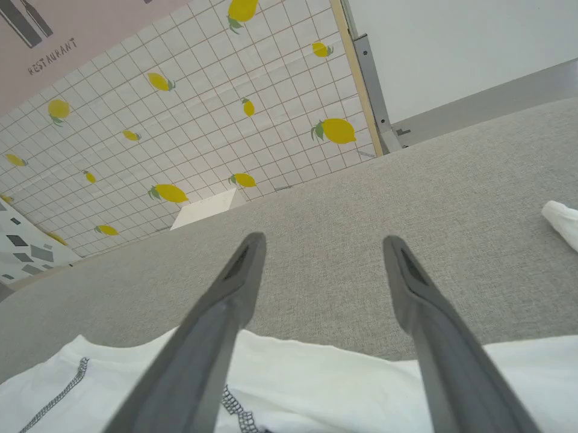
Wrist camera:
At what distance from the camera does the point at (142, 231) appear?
about 113.3 cm

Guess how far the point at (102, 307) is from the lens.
about 36.7 cm

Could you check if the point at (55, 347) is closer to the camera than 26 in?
yes

